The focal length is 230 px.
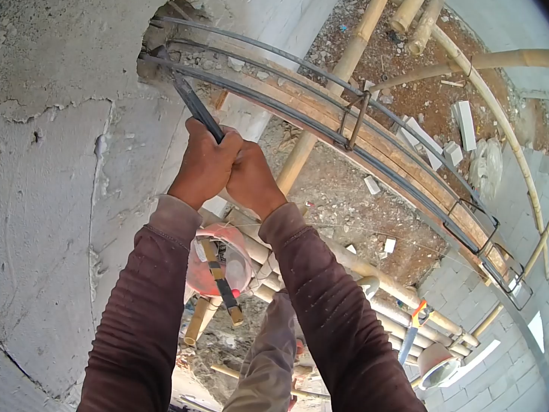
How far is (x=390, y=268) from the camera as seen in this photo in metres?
3.02

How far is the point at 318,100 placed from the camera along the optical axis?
0.33 metres

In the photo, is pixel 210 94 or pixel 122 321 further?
pixel 210 94

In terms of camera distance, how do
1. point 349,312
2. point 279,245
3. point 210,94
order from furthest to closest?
point 210,94, point 279,245, point 349,312

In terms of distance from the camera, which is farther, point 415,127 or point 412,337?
point 415,127

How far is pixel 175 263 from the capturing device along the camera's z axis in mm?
239

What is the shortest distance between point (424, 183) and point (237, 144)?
0.33 metres

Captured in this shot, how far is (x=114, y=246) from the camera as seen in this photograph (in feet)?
1.09

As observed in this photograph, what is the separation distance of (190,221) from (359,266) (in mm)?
735

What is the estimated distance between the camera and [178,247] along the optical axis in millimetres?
241

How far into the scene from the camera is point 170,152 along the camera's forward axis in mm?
411

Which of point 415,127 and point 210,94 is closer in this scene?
point 210,94

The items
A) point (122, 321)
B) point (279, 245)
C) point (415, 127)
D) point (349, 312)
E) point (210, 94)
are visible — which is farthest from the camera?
point (415, 127)

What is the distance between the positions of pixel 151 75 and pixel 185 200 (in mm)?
218

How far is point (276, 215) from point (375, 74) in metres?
2.64

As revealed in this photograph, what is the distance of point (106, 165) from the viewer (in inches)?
8.75

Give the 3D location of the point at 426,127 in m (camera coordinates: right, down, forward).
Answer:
(1.880, -0.957, 2.262)

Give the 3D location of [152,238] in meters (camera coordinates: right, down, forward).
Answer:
(-0.133, 0.035, 0.226)

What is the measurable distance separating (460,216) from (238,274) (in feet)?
1.99

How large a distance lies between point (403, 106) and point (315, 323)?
9.363 feet

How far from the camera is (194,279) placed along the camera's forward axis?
0.71 metres

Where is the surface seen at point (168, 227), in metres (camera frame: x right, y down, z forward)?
(-0.115, 0.023, 0.233)

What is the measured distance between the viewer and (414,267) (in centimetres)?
294.0
